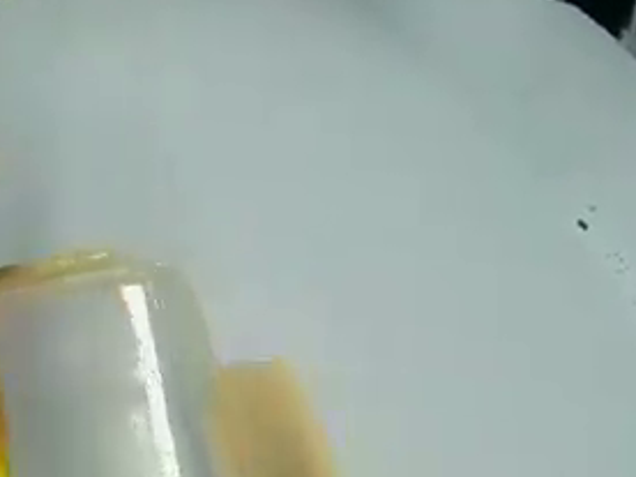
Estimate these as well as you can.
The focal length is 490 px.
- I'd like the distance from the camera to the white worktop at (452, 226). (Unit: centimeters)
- 32.3 cm
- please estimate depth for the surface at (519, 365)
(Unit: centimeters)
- 26.5 cm
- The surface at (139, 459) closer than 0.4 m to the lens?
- Yes
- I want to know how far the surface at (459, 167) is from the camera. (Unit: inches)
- 14.4 in
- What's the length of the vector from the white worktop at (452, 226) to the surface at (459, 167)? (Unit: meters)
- 0.068 m
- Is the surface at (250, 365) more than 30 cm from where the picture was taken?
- No
